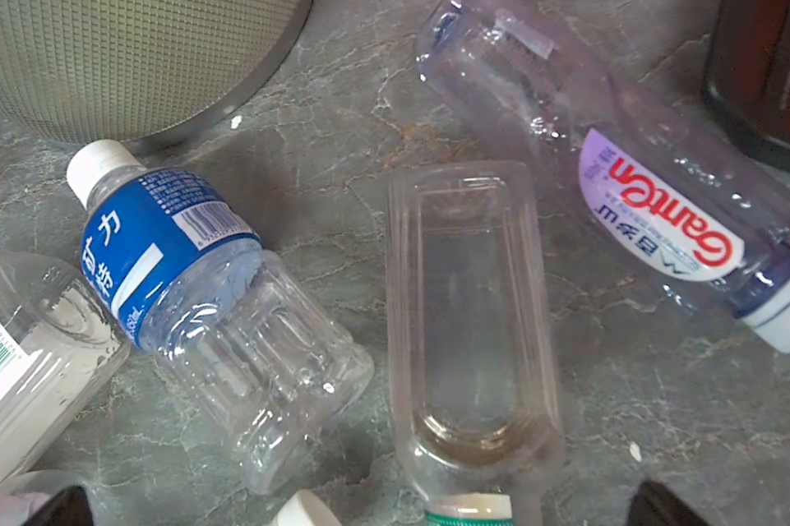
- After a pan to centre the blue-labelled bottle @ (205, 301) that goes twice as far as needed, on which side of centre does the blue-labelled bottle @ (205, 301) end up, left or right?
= right
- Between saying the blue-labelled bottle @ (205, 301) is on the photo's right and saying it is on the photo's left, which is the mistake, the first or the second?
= the first
